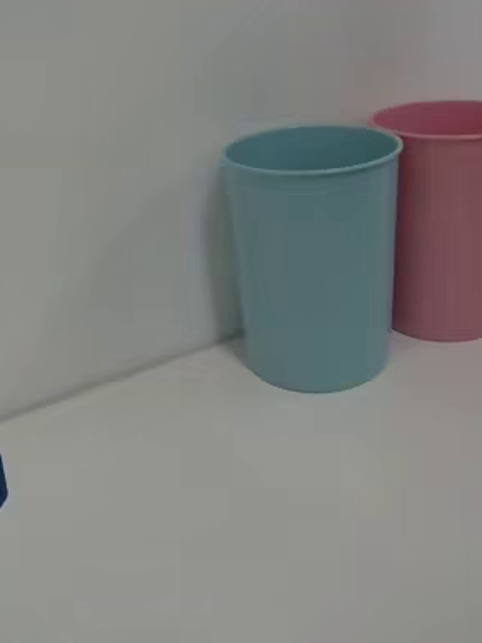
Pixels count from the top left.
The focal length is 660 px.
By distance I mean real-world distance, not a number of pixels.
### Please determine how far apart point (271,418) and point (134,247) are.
Approximately 8.3 inches.

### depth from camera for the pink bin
The camera is 24.1 inches from the pink bin.

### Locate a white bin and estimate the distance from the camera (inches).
No white bin in view, so I can't say.

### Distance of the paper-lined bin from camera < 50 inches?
I don't see a paper-lined bin.

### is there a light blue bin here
Yes

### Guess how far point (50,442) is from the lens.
Close to 24.0 inches.

